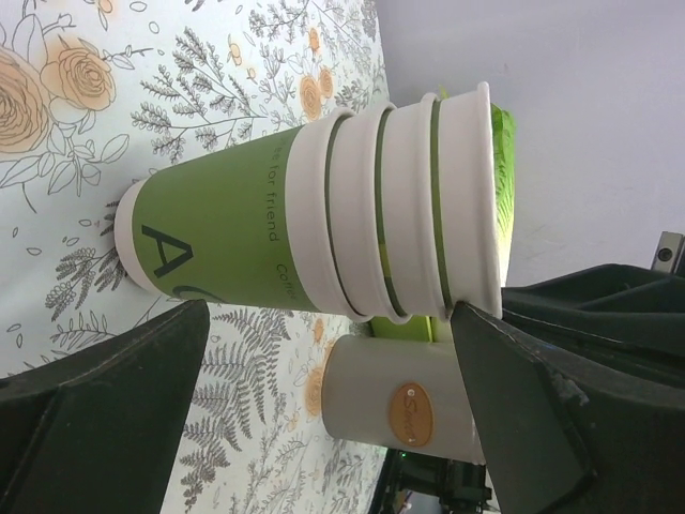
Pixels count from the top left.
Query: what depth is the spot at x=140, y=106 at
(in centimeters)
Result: 20.9 centimeters.
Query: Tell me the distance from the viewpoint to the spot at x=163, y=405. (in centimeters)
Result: 11.2 centimeters.
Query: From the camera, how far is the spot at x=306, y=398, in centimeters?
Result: 37.0 centimeters.
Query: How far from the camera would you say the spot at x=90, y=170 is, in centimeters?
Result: 18.5 centimeters.
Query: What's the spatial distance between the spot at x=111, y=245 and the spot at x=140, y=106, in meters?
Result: 0.072 meters.
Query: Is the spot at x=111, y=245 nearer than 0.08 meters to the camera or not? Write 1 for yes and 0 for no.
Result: 0
